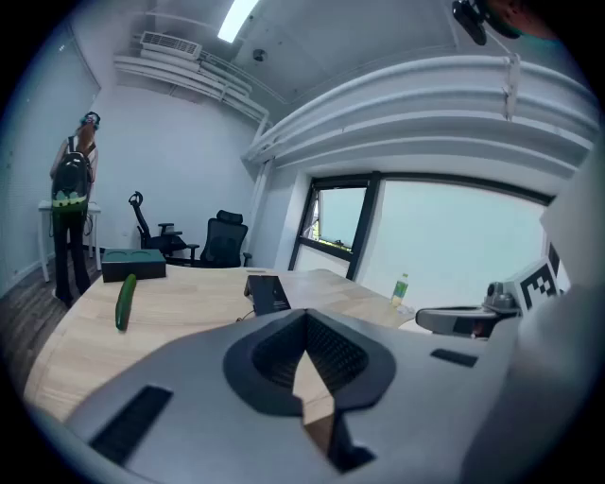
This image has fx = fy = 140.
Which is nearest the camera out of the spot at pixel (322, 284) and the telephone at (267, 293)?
The telephone at (267, 293) is the nearer one.
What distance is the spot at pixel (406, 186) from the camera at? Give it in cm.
107.0 centimeters, roughly.
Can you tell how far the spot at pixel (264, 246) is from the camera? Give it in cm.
That's 205.9 centimeters.
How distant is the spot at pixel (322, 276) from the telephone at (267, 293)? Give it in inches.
They're about 24.8 inches apart.
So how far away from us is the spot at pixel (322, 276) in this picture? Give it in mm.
Close to 1004 millimeters.
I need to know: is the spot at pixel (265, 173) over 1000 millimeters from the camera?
Yes
